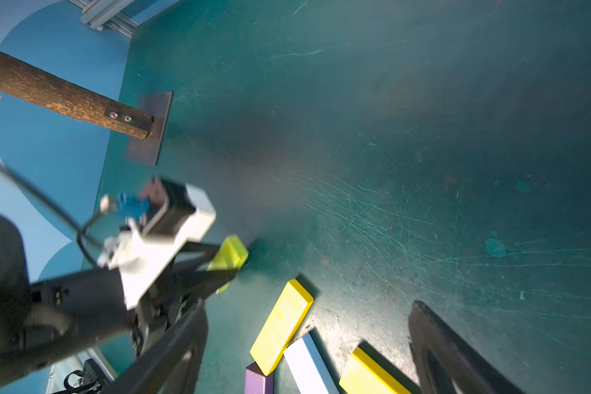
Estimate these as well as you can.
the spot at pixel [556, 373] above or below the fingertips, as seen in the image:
below
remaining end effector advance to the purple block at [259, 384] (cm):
7
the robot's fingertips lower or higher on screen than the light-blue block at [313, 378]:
higher
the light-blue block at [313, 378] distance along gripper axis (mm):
57
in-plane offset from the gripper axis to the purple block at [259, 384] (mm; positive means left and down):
47, 190
